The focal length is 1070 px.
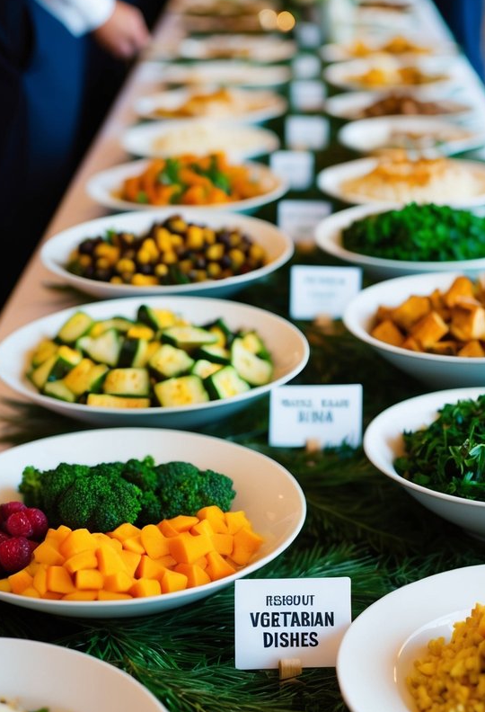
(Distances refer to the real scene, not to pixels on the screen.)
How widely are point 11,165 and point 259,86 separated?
67 cm

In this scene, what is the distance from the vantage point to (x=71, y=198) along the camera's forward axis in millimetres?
1957

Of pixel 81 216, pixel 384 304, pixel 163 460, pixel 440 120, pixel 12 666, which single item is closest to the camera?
pixel 12 666

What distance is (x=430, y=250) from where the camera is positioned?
4.94 feet

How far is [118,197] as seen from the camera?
1.89 meters

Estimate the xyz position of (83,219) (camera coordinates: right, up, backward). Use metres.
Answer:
(-0.27, 0.23, -1.84)

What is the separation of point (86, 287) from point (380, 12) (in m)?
2.45

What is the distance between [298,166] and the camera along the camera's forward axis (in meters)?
1.97

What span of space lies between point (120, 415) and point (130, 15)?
146 cm

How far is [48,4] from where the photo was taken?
2246mm

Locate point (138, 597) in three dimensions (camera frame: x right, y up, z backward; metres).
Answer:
(-0.08, -0.19, -0.86)

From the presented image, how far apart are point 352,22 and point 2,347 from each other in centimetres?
244

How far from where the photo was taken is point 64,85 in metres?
2.44

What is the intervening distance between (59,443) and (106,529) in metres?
0.19

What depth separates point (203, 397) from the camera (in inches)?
46.3

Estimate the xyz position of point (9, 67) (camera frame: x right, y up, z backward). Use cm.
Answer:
(-52, 64, -238)

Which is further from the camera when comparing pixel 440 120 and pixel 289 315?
pixel 440 120

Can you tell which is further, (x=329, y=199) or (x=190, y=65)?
(x=190, y=65)

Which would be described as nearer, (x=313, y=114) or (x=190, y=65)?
(x=313, y=114)

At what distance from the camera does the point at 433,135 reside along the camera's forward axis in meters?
2.23

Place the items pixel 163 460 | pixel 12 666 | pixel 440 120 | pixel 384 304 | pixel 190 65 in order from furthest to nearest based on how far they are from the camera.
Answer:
pixel 190 65 → pixel 440 120 → pixel 384 304 → pixel 163 460 → pixel 12 666

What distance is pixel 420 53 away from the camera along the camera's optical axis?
2.95 metres

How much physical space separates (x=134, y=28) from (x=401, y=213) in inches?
42.8
